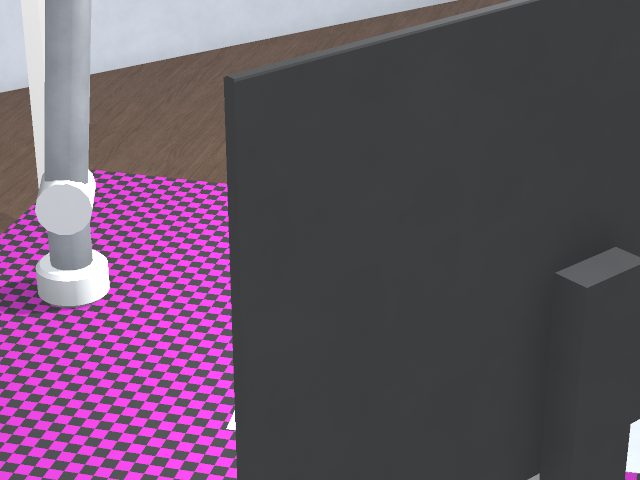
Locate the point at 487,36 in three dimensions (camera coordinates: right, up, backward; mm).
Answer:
(87, 106, -753)

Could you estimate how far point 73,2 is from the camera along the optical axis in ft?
4.229

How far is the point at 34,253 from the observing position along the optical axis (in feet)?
4.973

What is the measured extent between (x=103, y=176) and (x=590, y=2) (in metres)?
0.989

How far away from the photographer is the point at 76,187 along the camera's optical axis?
135.6 centimetres

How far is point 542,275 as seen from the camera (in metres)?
0.853

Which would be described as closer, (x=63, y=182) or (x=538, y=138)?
(x=538, y=138)

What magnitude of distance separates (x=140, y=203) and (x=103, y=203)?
42 millimetres

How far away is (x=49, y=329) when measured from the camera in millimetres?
1370

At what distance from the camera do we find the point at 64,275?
1.393 m

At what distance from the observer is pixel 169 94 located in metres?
3.767

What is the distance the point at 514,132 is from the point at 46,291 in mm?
724

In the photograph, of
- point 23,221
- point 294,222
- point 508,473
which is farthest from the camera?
point 23,221

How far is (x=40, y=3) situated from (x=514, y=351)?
6.678 ft

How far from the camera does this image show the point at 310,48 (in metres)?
4.104

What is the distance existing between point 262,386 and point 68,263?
70.2cm

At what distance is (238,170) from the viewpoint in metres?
0.674

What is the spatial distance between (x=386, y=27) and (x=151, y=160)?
1.171 metres

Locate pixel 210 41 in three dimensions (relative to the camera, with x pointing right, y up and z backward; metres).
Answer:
(-0.308, 0.559, -4.082)

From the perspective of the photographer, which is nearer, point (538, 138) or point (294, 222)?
point (294, 222)

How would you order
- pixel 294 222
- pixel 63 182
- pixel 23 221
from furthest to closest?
pixel 23 221 → pixel 63 182 → pixel 294 222

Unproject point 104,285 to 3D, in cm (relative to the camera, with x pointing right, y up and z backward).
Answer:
(-21.1, -4.5, -141.8)

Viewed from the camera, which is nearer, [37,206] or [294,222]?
[294,222]
